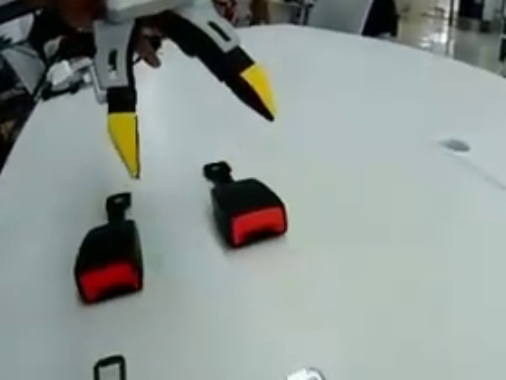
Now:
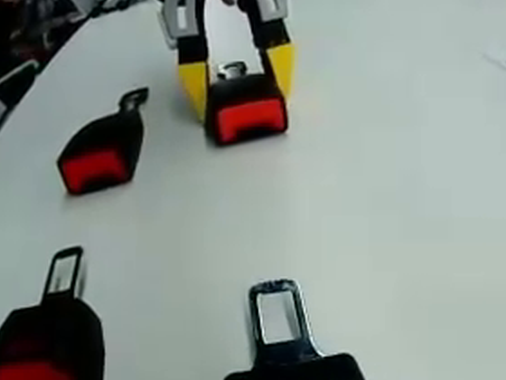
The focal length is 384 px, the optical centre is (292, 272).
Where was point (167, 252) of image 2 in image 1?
[201, 355]
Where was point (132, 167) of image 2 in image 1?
[141, 274]
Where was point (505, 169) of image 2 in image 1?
[456, 250]
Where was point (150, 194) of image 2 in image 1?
[169, 300]
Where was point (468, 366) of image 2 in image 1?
out of view
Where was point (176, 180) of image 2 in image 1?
[188, 287]
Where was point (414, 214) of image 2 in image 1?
[394, 302]
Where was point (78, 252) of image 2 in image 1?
[120, 360]
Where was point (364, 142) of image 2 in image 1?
[341, 242]
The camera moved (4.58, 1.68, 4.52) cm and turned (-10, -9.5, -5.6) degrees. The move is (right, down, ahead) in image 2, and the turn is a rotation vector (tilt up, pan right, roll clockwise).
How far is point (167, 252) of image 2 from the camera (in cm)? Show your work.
Same point in image 1: (201, 355)
Lens distortion: small
Corrected for the turn = (201, 355) rotated by (10, 9.5, 5.6) degrees = (263, 280)
Parallax in x = 263 − 167 = 96 px
Pixels from centre = 263 − 292 = -29 px
Depth = (focal length × move right − pixels from centre × move ahead) ÷ parallax = (384 × 4.58 − (-29) × 4.52) ÷ 96 = (1758.72 − (-131.08)) ÷ 96 = 1889.8 ÷ 96 = 19.7 cm
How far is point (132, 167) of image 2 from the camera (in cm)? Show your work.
Same point in image 1: (141, 274)
Lens distortion: too large to triangulate
Depth by eye ≈ 23.6 cm
